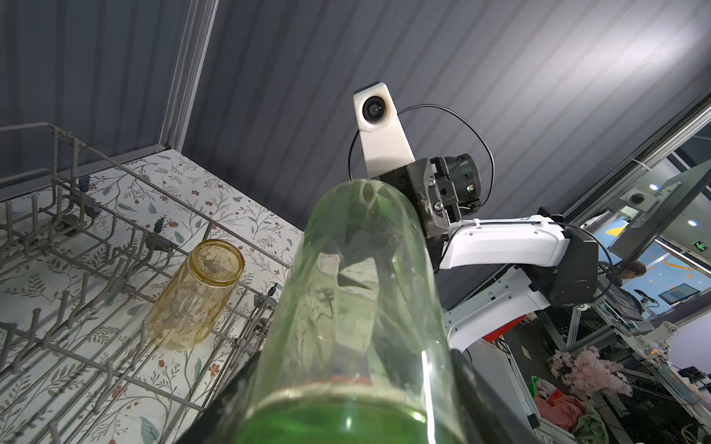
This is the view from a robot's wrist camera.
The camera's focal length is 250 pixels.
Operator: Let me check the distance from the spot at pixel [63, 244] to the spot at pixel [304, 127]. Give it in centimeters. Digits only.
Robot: 48.5
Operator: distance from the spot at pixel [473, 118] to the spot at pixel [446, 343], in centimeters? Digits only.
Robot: 62.9
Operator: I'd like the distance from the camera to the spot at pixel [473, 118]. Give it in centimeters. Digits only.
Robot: 59.4
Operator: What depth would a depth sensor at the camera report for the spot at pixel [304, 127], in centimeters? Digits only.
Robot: 64.4
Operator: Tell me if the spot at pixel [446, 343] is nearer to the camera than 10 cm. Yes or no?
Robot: Yes.
